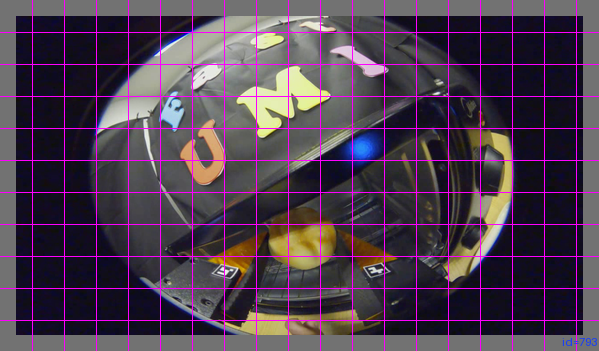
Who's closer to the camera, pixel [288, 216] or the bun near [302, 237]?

bun near [302, 237]

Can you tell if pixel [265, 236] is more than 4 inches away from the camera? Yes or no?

Yes

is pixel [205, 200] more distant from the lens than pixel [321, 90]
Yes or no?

Yes

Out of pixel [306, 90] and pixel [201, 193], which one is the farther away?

pixel [201, 193]

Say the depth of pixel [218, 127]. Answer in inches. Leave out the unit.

22

